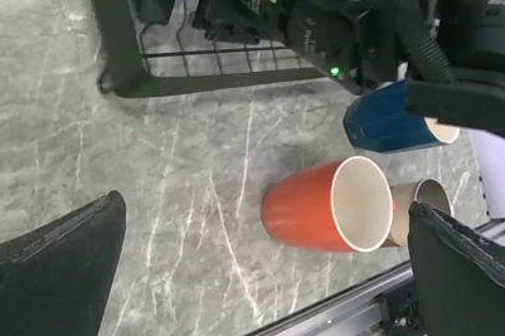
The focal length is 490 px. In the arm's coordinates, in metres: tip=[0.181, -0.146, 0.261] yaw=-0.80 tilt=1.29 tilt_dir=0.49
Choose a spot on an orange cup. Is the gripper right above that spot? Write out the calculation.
Orange cup: at (330, 222)
Where the gripper would land: (15, 252)
Offset right in the image ~ 0.202 m
Offset up in the image ~ 0.033 m
Image right, in the arm's axes = (cos(yaw), sin(yaw)) = (cos(-0.80), sin(-0.80)) = (0.697, -0.717)
Image up, in the arm's axes = (-sin(yaw), cos(yaw)) = (0.717, 0.697)
Move = offset right * image right + offset up * image up = 0.202 * (0.697, -0.717) + 0.033 * (0.717, 0.697) = (0.164, -0.122) m
Target = tip + move = (0.181, -0.146) + (0.164, -0.122) = (0.345, -0.268) m
Length of the move = sqrt(0.164**2 + (-0.122)**2) = 0.204 m
Lined up (within 0.02 m)? 0.204 >= 0.02, so no
